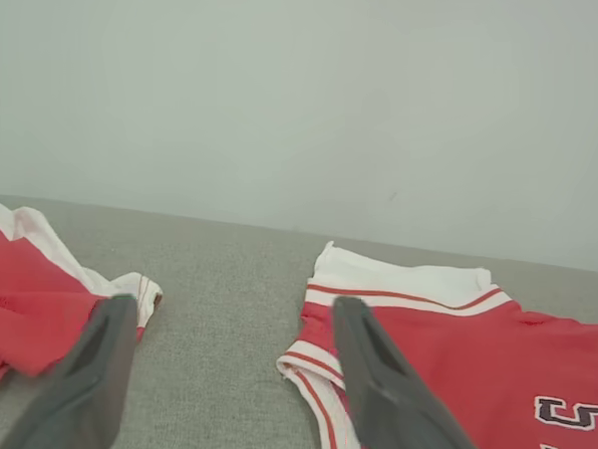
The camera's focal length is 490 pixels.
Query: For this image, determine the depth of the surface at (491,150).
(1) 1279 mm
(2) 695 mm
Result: (2) 695 mm
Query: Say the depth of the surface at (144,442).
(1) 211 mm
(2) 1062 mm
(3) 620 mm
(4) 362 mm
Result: (1) 211 mm
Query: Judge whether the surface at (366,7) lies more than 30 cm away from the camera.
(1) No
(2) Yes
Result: (2) Yes
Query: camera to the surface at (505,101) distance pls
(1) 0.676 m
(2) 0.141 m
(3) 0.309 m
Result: (1) 0.676 m
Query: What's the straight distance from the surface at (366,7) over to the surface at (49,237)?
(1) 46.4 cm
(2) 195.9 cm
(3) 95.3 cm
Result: (1) 46.4 cm
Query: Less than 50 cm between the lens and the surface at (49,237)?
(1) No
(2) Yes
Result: (2) Yes
